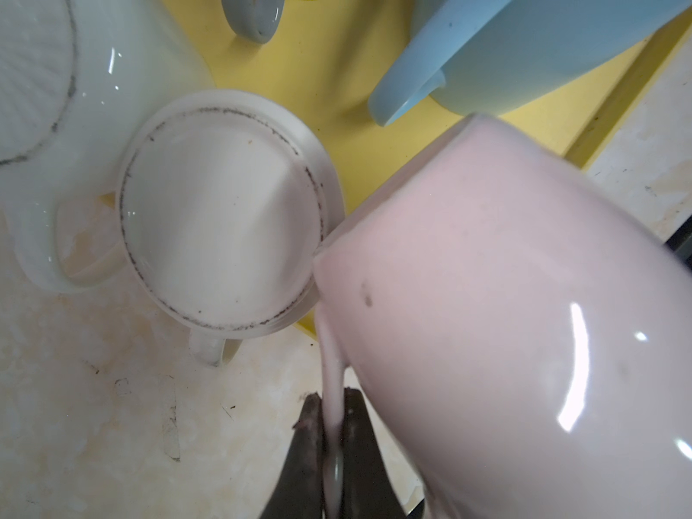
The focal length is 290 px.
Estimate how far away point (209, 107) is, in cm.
9.1
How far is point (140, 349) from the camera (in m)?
0.204
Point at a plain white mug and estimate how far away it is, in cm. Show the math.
Position in the image: (223, 215)
Edge pixels: (134, 268), (329, 157)
Size in the image = √((329 - 134)² + (268 - 157)²) = 224 px
Real size ≈ 7.7 cm
Distance = focal length · real size / size in the image = 290 · 7.7 / 224 = 10.0 cm
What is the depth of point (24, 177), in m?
0.093
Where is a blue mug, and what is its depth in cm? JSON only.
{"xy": [537, 49], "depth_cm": 9.4}
